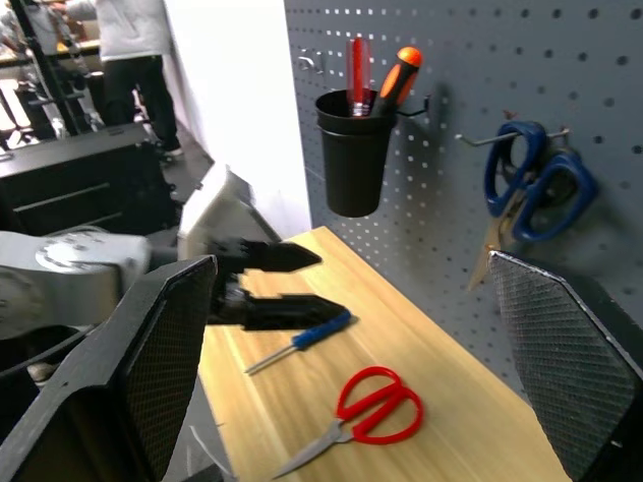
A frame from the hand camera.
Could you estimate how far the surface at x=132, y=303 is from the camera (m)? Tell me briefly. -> I'd estimate 0.072 m.
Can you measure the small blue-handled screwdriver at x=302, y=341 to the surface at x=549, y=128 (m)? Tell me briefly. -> About 0.366 m.
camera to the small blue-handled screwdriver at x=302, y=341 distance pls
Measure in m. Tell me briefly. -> It's 0.520 m away.
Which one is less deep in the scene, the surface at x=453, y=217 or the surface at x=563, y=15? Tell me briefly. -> The surface at x=563, y=15 is the nearer one.
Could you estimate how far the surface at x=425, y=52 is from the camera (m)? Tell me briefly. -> It's 0.382 m away.
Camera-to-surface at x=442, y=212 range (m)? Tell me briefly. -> It's roughly 0.452 m from the lens.
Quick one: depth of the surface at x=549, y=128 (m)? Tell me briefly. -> I'd say 0.297 m.
